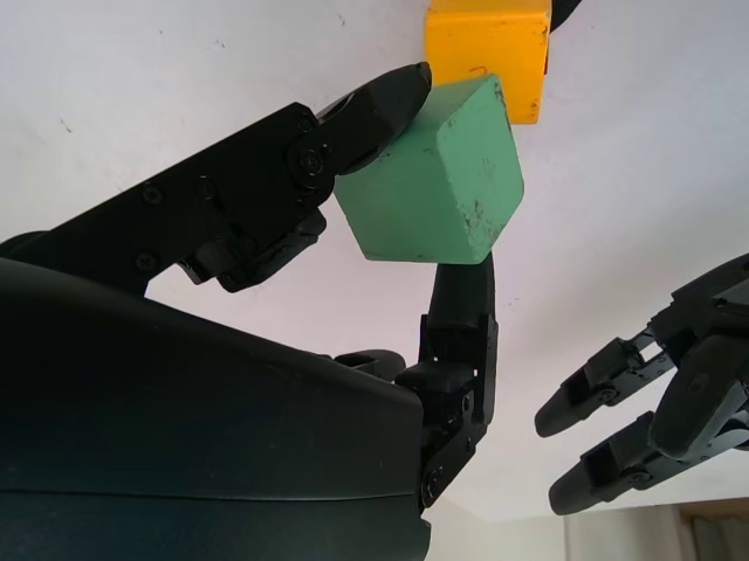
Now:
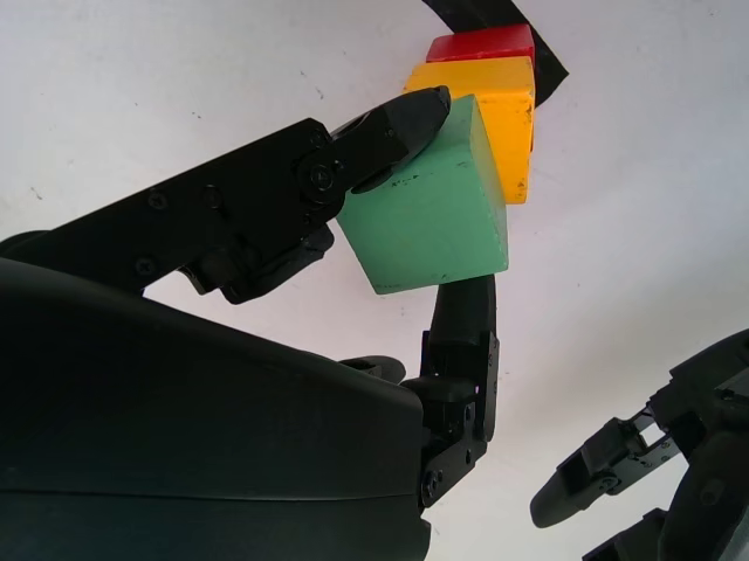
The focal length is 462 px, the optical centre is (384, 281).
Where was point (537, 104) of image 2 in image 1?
[555, 25]
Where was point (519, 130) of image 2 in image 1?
[535, 49]
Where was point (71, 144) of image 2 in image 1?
[98, 75]
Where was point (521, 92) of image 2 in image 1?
[538, 14]
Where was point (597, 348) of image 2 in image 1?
[603, 272]
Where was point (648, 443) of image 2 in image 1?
[646, 359]
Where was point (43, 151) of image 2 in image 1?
[71, 82]
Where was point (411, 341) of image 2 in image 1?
[426, 267]
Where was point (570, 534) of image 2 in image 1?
[571, 448]
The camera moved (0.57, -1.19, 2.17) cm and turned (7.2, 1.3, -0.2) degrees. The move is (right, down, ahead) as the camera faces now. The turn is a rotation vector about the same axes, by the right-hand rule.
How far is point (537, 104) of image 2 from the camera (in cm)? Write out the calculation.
Match in image 1: (555, 25)
Lens distortion: small
With the camera's turn undone = (555, 25) rotated by (-7.2, -1.3, 0.2) degrees = (534, 98)
Disparity in y = 98 - 104 = -6 px, too small to triangulate
Depth ~ 25.2 cm
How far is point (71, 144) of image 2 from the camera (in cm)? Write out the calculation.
Match in image 1: (98, 75)
Lens distortion: small
With the camera's turn undone = (98, 75) rotated by (-7.2, -1.3, 0.2) degrees = (98, 138)
Disparity in x = 98 - 71 = 27 px
Pixels from centre = 98 - 384 = -286 px
Depth = (focal length * move right - pixels from centre * move ahead) / disparity = (462 * 0.57 - (-286) * 2.17) / 27 = (263.34 - (-620.62)) / 27 = 883.96 / 27 = 32.7 cm
